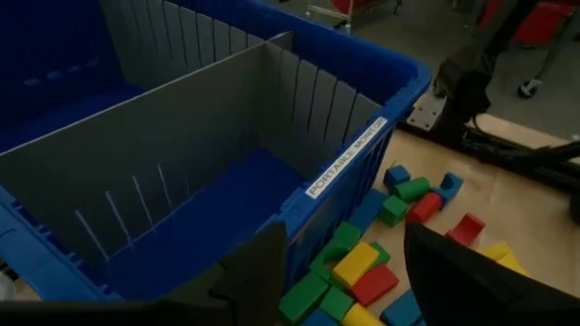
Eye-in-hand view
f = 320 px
Operator: Along the gripper frame's vertical axis, how far is the yellow block at pixel (x=348, y=271) from where the gripper points? Give it in meters. Answer in JSON. Positive means down.
Robot: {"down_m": 0.181}
Operator: Robot, how far forward along the tool axis is the long grey divider at pixel (x=100, y=178) from your fingertips? Give it in meters. Answer in JSON.
Robot: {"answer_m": 0.206}
Operator: How far across, left or right, is the long grey divider at pixel (x=100, y=178) from the jaws? Give it in meters. Answer in JSON. Use signs: + is right.
Robot: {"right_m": -0.230}
Operator: Where is the white label at pixel (x=319, y=185) left-right relative to the gripper fingers, and how far? Give it in meters. Answer in JSON. Count right as positive.
Robot: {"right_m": -0.010}
Operator: How much farther forward along the gripper's pointing direction is the white label at pixel (x=319, y=185) than the fingertips? Give it in meters. Answer in JSON.
Robot: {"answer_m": 0.134}
